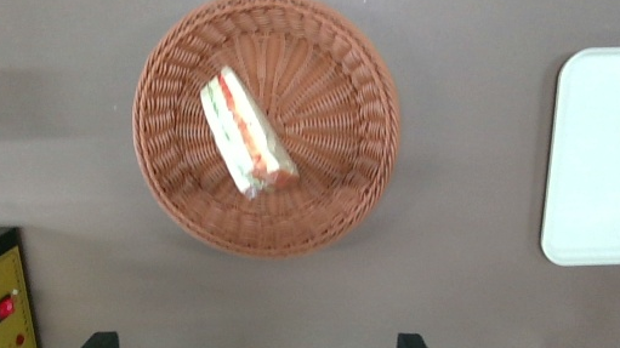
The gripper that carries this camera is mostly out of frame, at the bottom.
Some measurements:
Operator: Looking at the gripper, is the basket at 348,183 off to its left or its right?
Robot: I'd say right.
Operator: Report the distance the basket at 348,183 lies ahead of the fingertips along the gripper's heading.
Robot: Roughly 402 millimetres.
